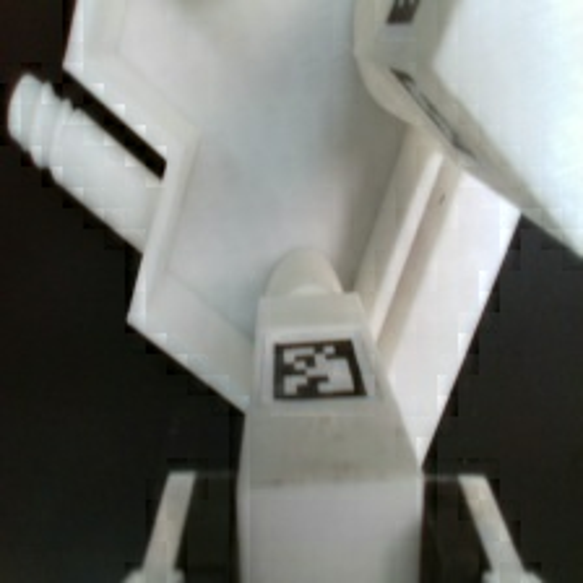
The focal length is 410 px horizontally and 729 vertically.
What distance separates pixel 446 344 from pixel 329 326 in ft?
0.173

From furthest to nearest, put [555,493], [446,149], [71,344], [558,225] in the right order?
[555,493] > [71,344] > [446,149] > [558,225]

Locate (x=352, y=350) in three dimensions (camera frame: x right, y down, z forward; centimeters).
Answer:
(1.3, 0.8, 9.1)

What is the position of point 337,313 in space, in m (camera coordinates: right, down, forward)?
(0.010, 0.004, 0.102)

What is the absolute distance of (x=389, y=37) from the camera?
0.091 metres

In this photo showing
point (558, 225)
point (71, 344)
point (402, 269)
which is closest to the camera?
point (558, 225)

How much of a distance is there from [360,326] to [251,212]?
6.3cm

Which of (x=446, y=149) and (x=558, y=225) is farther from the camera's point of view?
(x=446, y=149)

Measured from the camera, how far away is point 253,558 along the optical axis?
6.8 cm

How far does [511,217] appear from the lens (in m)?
0.126

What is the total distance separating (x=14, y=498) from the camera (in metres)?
0.165

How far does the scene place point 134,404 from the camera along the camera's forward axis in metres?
0.161

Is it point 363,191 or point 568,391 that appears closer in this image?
point 363,191

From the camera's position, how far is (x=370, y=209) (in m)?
0.150

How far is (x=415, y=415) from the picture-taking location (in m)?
0.135

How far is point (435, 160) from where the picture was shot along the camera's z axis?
0.402 ft

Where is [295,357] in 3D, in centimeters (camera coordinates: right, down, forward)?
(0.0, 0.9, 9.0)

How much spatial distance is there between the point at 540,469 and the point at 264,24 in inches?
5.99

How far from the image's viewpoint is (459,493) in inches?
2.99

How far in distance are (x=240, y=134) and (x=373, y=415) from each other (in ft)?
0.283

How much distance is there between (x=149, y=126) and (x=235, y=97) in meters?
0.034

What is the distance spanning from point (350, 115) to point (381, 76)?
3.5cm

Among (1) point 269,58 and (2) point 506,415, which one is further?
(2) point 506,415
